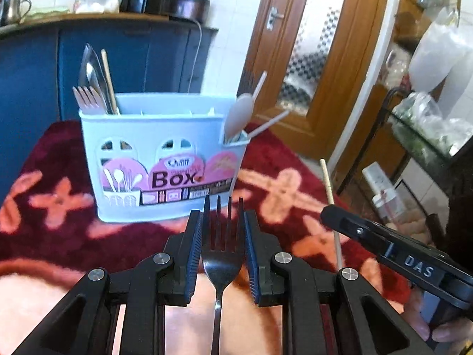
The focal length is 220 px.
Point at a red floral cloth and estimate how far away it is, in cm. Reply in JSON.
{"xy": [52, 165], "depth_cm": 29.0}
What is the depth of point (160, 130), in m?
0.20
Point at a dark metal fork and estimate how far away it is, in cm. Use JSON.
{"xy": [220, 257], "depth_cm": 9.6}
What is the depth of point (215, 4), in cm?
138.1
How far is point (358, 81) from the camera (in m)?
1.34
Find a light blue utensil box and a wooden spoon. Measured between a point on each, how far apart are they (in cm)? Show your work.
Light blue utensil box: pixel (158, 144), depth ≈ 21.2 cm
Wooden spoon: pixel (239, 112), depth ≈ 21.2 cm
Offset in the image plane ≈ 8.7 cm
Depth offset = 21.2 - 21.2 = 0.0 cm
Distance = √(offset in the image plane² + depth offset²) = √(8.7² + 0.0²) = 8.7 cm
